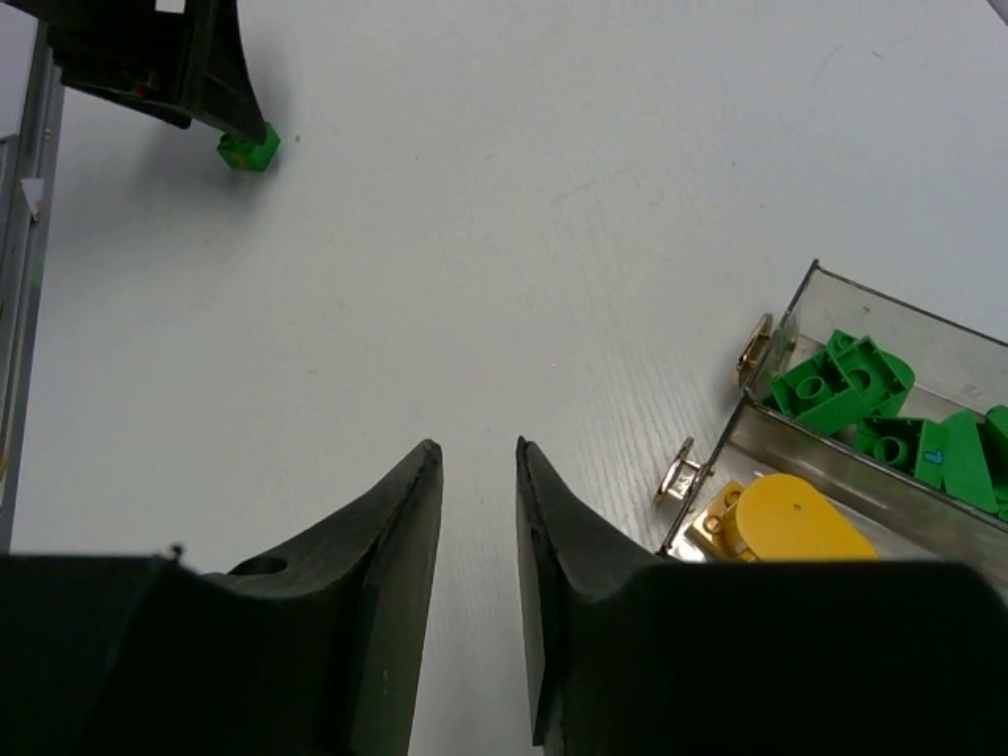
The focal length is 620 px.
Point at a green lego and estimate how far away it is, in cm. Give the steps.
Pixel: (246, 156)
Edges: (224, 157), (280, 143)
Apparent size = √((280 − 224)² + (157 − 143)²) = 58 px
Actual size ≈ 4.2 cm
Depth = focal length × actual size ÷ apparent size = 620 × 4.2 ÷ 58 = 44.9 cm
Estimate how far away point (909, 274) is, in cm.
35.0
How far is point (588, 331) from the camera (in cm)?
36.9
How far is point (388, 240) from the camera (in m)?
0.418
